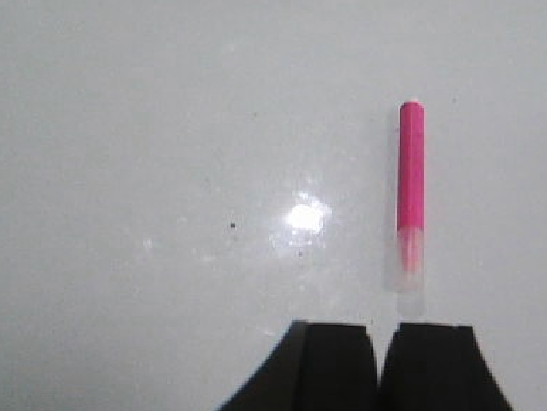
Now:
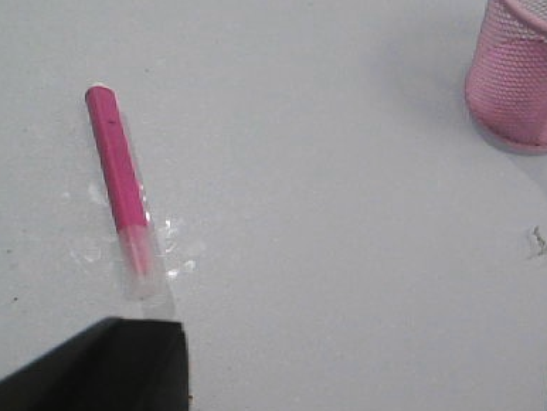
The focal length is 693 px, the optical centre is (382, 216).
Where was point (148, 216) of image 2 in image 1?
[424, 221]
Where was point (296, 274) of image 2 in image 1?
[540, 320]
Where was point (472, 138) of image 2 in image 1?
out of view
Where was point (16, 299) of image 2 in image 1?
[300, 254]
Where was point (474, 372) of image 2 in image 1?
out of view
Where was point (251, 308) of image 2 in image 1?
[492, 335]
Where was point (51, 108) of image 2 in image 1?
[368, 107]
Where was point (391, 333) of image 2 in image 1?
out of view
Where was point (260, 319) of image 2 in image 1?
[497, 348]
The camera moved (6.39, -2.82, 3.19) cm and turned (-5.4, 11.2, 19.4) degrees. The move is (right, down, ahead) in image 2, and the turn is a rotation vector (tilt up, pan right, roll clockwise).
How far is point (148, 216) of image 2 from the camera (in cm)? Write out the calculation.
Match in image 1: (424, 221)
Lens distortion: small
With the camera's turn undone = (424, 221) rotated by (5.4, -11.2, -19.4) degrees = (278, 165)
Shift in x = 278 - 148 = 130 px
Pixels from centre = 278 - 382 = -104 px
Depth = (focal length * move right - pixels from centre * move ahead) / shift = (693 * 6.39 - (-104) * 3.19) / 130 = (4428.27 - (-331.76)) / 130 = 4760.03 / 130 = 36.6 cm
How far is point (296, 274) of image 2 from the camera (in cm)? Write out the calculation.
Match in image 1: (540, 320)
Lens distortion: small
With the camera's turn undone = (540, 320) rotated by (5.4, -11.2, -19.4) degrees = (417, 219)
Shift in x = 417 - 296 = 121 px
Pixels from centre = 417 - 382 = 35 px
Depth = (focal length * move right - pixels from centre * move ahead) / shift = (693 * 6.39 - 35 * 3.19) / 121 = (4428.27 - 111.65) / 121 = 4316.62 / 121 = 35.7 cm
